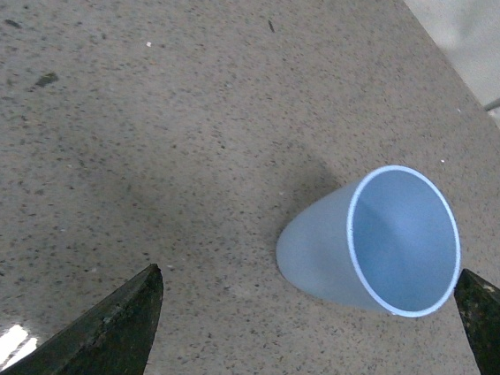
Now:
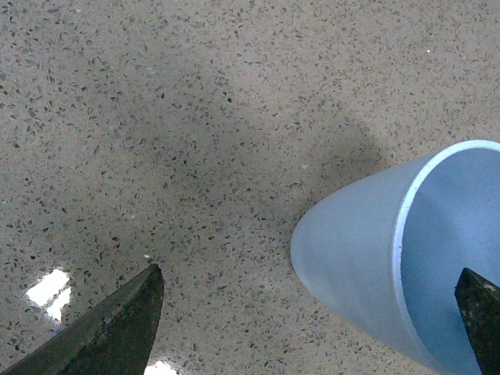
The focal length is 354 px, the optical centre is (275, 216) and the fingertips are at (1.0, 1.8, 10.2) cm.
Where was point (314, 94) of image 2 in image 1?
[283, 139]
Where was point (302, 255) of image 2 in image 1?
[287, 257]
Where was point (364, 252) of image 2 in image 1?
[331, 245]
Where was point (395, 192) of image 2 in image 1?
[343, 205]
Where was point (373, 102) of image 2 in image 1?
[327, 143]
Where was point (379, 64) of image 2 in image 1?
[329, 115]
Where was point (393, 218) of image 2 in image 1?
[344, 223]
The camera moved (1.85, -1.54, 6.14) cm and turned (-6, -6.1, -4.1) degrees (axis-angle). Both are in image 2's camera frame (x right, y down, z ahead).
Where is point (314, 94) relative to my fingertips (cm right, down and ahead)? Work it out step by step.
In image 1: (283, 139)
Lens distortion: small
With the camera's turn undone = (283, 139) rotated by (6, 6.1, 4.1) degrees = (329, 100)
Disparity in x = 329 - 314 = 15 px
Pixels from centre = 329 - 275 = 54 px
Depth = (focal length * move right - pixels from centre * move ahead) / disparity = (354 * 1.85 - 54 * 6.14) / 15 = (654.9 - 331.56) / 15 = 323.34 / 15 = 21.6 cm
Right of the camera = (x - centre x) * depth / focal length = (314 - 275) * 21.6 / 354 = 2.4 cm
Down from the camera = (y - centre y) * depth / focal length = (94 - 216) * 21.6 / 354 = -7.4 cm
Offset = (right, down, depth) - fingertips = (2.4, -7.4, 21.6) - (1.0, 1.8, 10.2) = (1.4, -9.2, 11.4) cm
Would closing now pinch that exact spot? no
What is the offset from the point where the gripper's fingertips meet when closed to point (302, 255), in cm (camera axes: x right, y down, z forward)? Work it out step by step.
In image 1: (287, 257)
Lens distortion: small
With the camera's turn undone = (287, 257) rotated by (6, 6.1, 4.1) degrees = (323, 222)
Disparity in y = 222 - 255 = -33 px
Pixels from centre = 222 - 216 = 6 px
Depth = (focal length * move down - pixels from centre * move ahead) / disparity = (354 * (-1.54) - 6 * 6.14) / (-33) = (-545.16 - 36.84) / (-33) = -582 / (-33) = 17.6 cm
Right of the camera = (x - centre x) * depth / focal length = (302 - 275) * 17.6 / 354 = 1.3 cm
Down from the camera = (y - centre y) * depth / focal length = (255 - 216) * 17.6 / 354 = 1.9 cm
Offset = (right, down, depth) - fingertips = (1.3, 1.9, 17.6) - (1.0, 1.8, 10.2) = (0.3, 0.1, 7.4) cm
Would closing now pinch that exact spot? no
